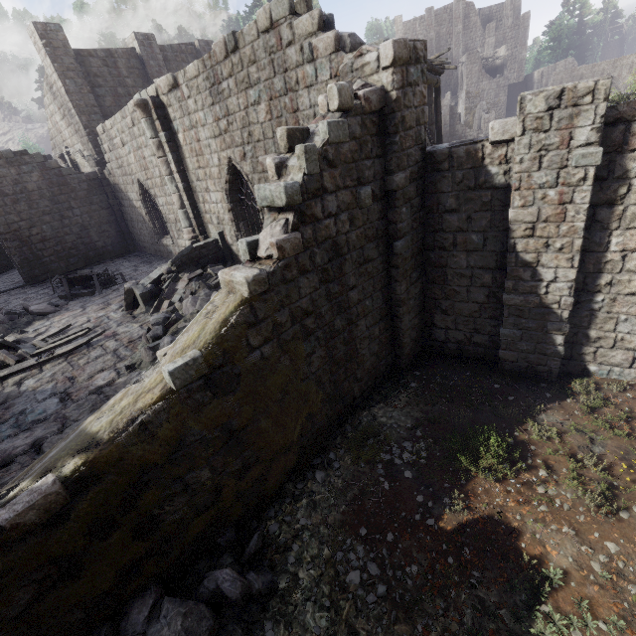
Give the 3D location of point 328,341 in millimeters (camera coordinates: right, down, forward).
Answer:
(223, 499, 6797)

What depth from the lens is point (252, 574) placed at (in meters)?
5.01

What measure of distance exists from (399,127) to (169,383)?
6.35 metres

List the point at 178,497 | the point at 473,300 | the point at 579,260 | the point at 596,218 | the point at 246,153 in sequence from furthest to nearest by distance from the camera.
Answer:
the point at 246,153 → the point at 473,300 → the point at 579,260 → the point at 596,218 → the point at 178,497

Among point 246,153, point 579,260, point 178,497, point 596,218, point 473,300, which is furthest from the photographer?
point 246,153

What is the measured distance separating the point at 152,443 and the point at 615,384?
9911 millimetres

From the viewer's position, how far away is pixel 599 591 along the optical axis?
4.41m

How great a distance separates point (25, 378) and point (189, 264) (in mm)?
5969

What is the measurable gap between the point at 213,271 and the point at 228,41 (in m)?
6.70

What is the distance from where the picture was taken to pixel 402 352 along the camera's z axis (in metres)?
8.91

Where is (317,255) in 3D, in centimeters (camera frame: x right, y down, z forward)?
(-1, -117, 600)

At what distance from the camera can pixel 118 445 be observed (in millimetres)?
4020

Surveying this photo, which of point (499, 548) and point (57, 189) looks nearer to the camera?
point (499, 548)

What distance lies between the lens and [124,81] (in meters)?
19.2

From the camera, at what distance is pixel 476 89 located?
4894 centimetres

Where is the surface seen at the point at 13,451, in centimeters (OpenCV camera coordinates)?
(-570, 250, 595)

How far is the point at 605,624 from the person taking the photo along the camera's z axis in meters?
4.11

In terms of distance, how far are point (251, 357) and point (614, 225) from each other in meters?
7.54

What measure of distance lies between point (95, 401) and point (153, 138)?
10.3 m

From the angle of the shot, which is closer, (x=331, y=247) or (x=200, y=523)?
(x=200, y=523)

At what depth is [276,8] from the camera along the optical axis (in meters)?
7.02

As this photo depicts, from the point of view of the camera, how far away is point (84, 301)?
13570 millimetres

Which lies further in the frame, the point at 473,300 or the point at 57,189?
the point at 57,189
